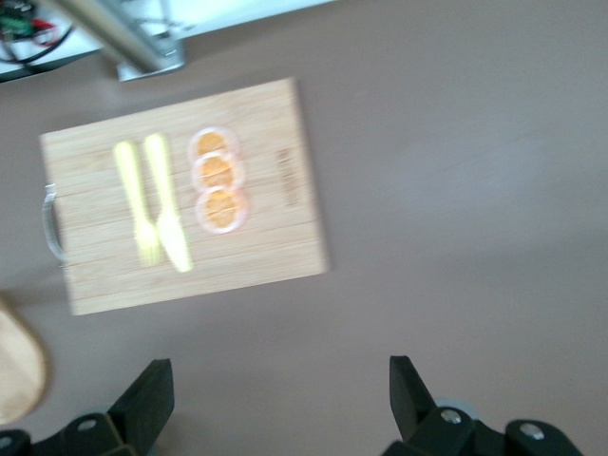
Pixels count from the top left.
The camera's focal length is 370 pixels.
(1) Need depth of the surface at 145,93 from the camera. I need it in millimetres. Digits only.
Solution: 467
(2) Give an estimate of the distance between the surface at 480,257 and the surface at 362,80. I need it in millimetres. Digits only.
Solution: 258
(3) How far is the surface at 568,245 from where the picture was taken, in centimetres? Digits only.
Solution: 43.0
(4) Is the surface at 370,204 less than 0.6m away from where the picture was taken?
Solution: yes
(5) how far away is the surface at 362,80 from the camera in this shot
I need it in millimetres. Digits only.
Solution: 449
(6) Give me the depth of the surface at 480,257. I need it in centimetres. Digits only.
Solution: 43.9
